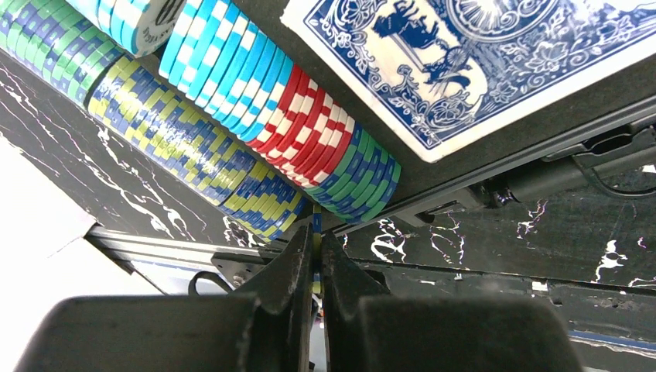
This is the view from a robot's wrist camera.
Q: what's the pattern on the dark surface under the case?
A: white marble-like veins
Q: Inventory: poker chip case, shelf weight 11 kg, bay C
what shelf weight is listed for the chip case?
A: The listed shelf weight is 11 kg.
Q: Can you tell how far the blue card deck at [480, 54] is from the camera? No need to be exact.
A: 3 in
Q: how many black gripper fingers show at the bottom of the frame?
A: Two black gripper fingers are visible.
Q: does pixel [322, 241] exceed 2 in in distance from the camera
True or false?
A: true
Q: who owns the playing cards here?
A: Can't tell who owns the cards from a photo.
